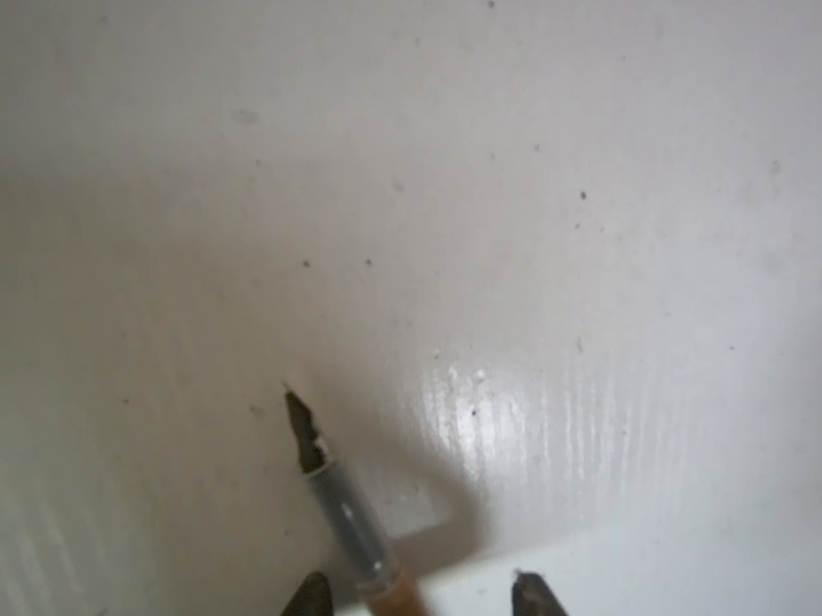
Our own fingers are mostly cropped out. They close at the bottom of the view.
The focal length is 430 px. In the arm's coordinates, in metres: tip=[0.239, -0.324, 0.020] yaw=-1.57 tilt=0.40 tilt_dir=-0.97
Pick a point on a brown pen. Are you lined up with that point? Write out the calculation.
Brown pen: pixel (397, 609)
Going straight down, the gripper lands at: (408, 570)
Error right in the image ≈ -0.003 m
Error up in the image ≈ -0.010 m
Image right, in the arm's axes = (cos(yaw), sin(yaw)) = (cos(-1.57), sin(-1.57)) = (0.001, -1.000)
Image up, in the arm's axes = (-sin(yaw), cos(yaw)) = (1.000, 0.001)
Move = error right · image right + error up · image up = -0.003 · (0.001, -1.000) + (-0.010) · (1.000, 0.001) = (-0.010, 0.003) m
Goal = tip + move = (0.239, -0.324) + (-0.010, 0.003) = (0.229, -0.321) m
Length of the move = √((-0.010)² + 0.003²) = 0.010 m
Lined up (within 0.02 m)? 0.010 < 0.02, so yes
